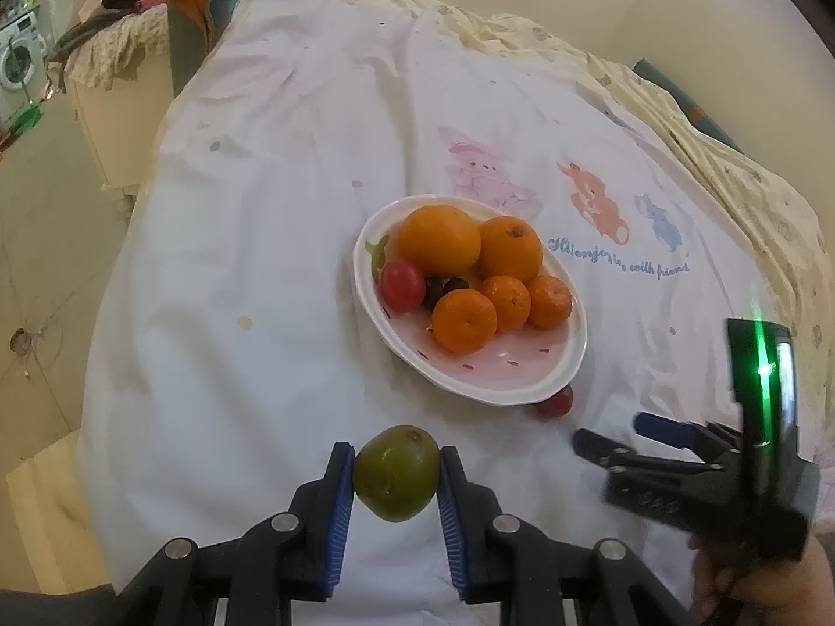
**In a y-up frame laid over the photo, is the y component of the offset vector from the red tomato seen at x=402, y=286 toward the red fruit seen at x=557, y=404 negative or positive?**
Negative

**If the small green fruit seen at x=396, y=470 were nudged slightly to the right in the image, would the gap between it and the red fruit seen at x=557, y=404 in the photo shrink?**
Yes

**If a grayscale depth render shows close things white and distant things black, which would be blacker, the red fruit seen at x=557, y=404 or the small green fruit seen at x=396, y=470?**
The red fruit

**If a cover slid in from the right edge of the image, would the red fruit seen at x=557, y=404 be hidden before or after the red tomato seen at x=402, y=286?**
Before

